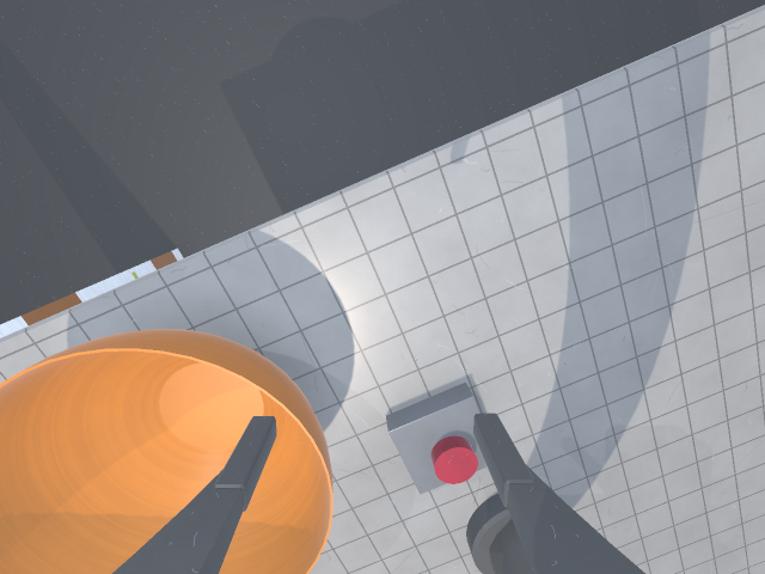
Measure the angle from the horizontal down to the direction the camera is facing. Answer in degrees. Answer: 73
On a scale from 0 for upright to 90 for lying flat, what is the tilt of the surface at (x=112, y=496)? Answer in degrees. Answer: 37
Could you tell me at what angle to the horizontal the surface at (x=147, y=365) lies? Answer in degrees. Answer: 42
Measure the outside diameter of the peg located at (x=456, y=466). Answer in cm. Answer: 3.3
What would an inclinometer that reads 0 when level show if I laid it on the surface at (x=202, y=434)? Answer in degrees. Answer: 0
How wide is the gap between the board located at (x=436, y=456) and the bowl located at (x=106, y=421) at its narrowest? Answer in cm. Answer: 5.7
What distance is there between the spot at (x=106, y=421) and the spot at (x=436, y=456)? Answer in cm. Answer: 22.8
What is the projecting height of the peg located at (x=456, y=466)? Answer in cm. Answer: 1.2
